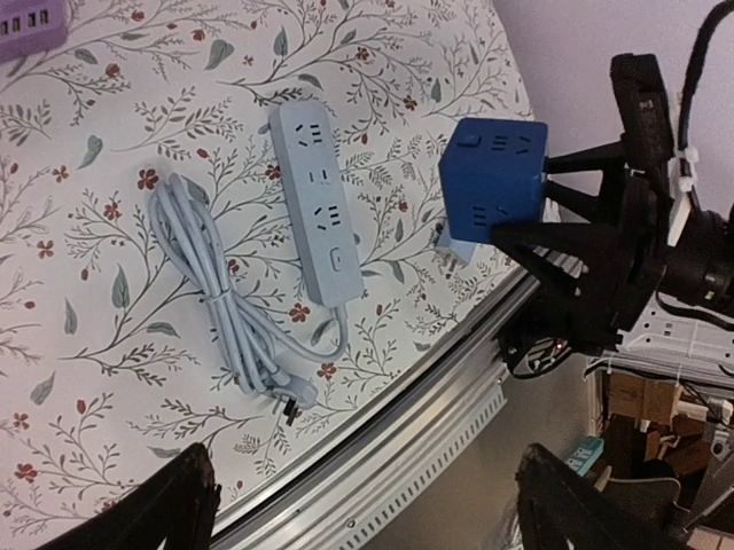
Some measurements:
Is it true that the plug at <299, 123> is closer to the camera than the dark blue socket cube at <493, 160>?
no
If the image's left-right axis were kept as is, which side of the plug would the dark blue socket cube at <493, 160> be on: left or right?
right
If the plug were in the middle of the frame, which direction, left or right, would the camera turn to put the dark blue socket cube at <493, 160> there instead?
right
If the dark blue socket cube at <493, 160> and the plug swapped places, would the dark blue socket cube at <493, 160> look bigger to the camera afterward?
no
